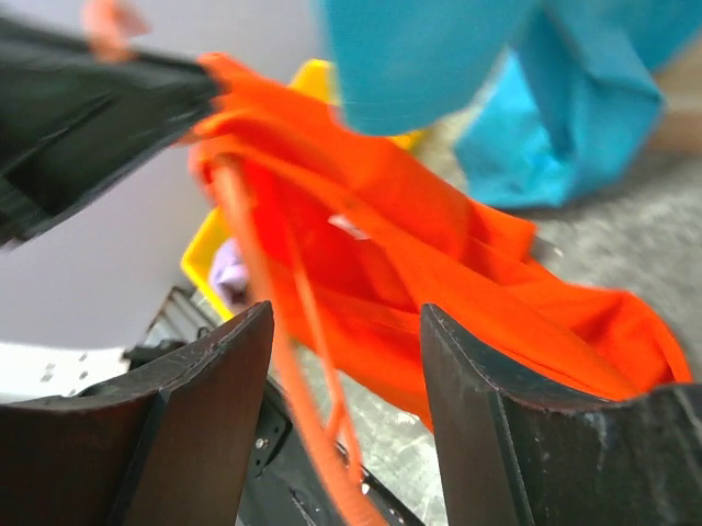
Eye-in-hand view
[INFO] depth of pixel (48, 359): 41 cm
[INFO] pixel (461, 399) z-depth: 9 cm
[INFO] camera depth of pixel (491, 251): 36 cm
[INFO] pixel (221, 98) range from camera: 16 cm
[INFO] range pixel (161, 429) to pixel (221, 98): 13 cm
[INFO] measured depth of pixel (161, 429): 7 cm
[INFO] depth of pixel (184, 441): 8 cm
